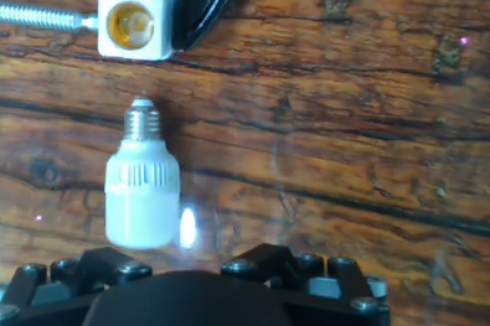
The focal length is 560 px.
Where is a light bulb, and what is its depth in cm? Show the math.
Pixel: (142, 169)
Edge pixels: (142, 98), (142, 248)
Span in pixels = 248 - 98 = 150 px
Physical span: about 9.7 cm
Depth = focal length * physical span / span in pixels = 560 * 9.7 / 150 = 36.2 cm
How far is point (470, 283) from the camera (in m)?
0.394
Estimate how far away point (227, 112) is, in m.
0.386
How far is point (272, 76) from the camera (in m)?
0.376
